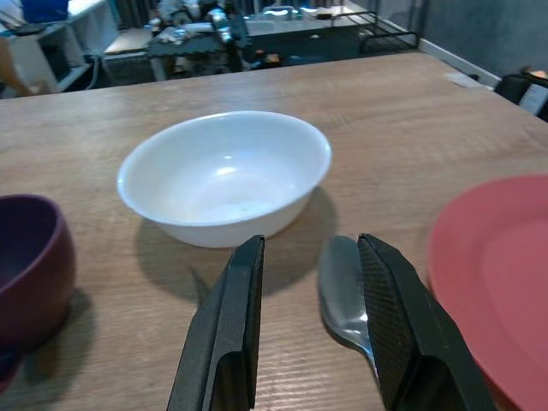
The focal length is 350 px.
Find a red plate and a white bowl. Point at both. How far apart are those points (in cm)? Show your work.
Red plate: pixel (490, 235), depth ~ 23.1 cm
White bowl: pixel (219, 179), depth ~ 30.8 cm
Offset in the image plane ~ 19.7 cm
Depth offset = 30.8 - 23.1 = 7.7 cm
Distance = sqrt(offset in the image plane**2 + depth offset**2) = sqrt(19.7**2 + 7.7**2) = 21.2 cm
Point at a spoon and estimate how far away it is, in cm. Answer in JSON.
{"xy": [339, 273], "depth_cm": 19.7}
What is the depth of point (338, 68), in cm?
53.4
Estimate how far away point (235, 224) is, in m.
0.20
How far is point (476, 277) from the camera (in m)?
0.20
